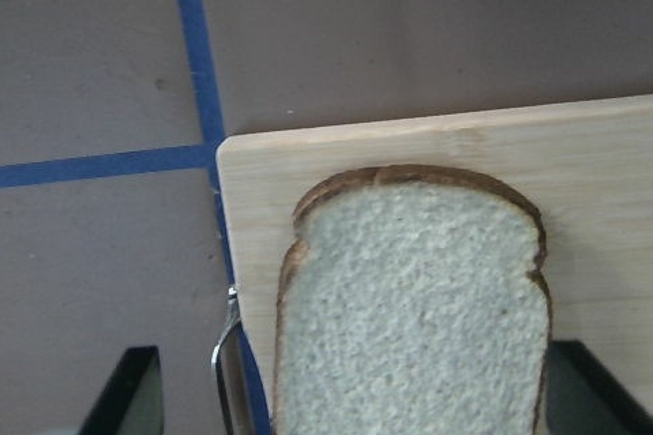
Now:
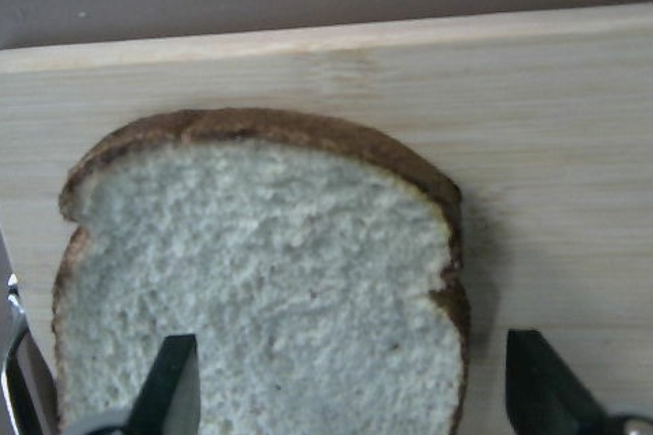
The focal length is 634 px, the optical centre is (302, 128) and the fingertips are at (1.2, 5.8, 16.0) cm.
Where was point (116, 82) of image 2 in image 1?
[322, 152]
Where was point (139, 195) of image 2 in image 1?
[343, 220]
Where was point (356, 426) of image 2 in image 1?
[478, 371]
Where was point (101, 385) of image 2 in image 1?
[305, 353]
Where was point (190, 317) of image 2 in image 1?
[370, 300]
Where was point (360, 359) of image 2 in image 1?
[481, 322]
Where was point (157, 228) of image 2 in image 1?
[352, 241]
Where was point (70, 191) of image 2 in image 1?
[301, 219]
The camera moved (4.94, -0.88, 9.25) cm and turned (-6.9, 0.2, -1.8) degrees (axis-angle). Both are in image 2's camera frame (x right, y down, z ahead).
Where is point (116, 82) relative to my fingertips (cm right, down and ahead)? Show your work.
Same point in image 1: (322, 152)
Lens distortion: small
Without the rotation = (322, 152) rotated by (6.9, -0.2, 1.8) degrees = (320, 76)
Disparity in x = 320 - 116 = 204 px
Pixels from centre = 320 - 302 = 18 px
Depth = (focal length * move right - pixels from centre * move ahead) / disparity = (634 * 4.94 - 18 * 9.25) / 204 = (3131.96 - 166.5) / 204 = 2965.46 / 204 = 14.5 cm
Right of the camera = (x - centre x) * depth / focal length = (116 - 302) * 14.5 / 634 = -4.3 cm
Down from the camera = (y - centre y) * depth / focal length = (82 - 128) * 14.5 / 634 = -1.1 cm
From the fingertips = (right, down, depth) - fingertips = (-4.3, -1.1, 14.5) - (1.2, 5.8, 16.0) = (-5.5, -6.9, -1.5) cm
Is that point where the fingertips would close? no
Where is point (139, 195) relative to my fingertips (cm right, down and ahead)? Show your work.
Same point in image 1: (343, 220)
Lens distortion: small
Without the rotation = (343, 220) rotated by (6.9, -0.2, 1.8) degrees = (339, 144)
Disparity in x = 339 - 139 = 200 px
Pixels from centre = 339 - 302 = 37 px
Depth = (focal length * move right - pixels from centre * move ahead) / disparity = (634 * 4.94 - 37 * 9.25) / 200 = (3131.96 - 342.25) / 200 = 2789.71 / 200 = 13.9 cm
Right of the camera = (x - centre x) * depth / focal length = (139 - 302) * 13.9 / 634 = -3.6 cm
Down from the camera = (y - centre y) * depth / focal length = (195 - 128) * 13.9 / 634 = 1.5 cm
From the fingertips = (right, down, depth) - fingertips = (-3.6, 1.5, 13.9) - (1.2, 5.8, 16.0) = (-4.8, -4.3, -2.1) cm
Is that point where the fingertips would close? no
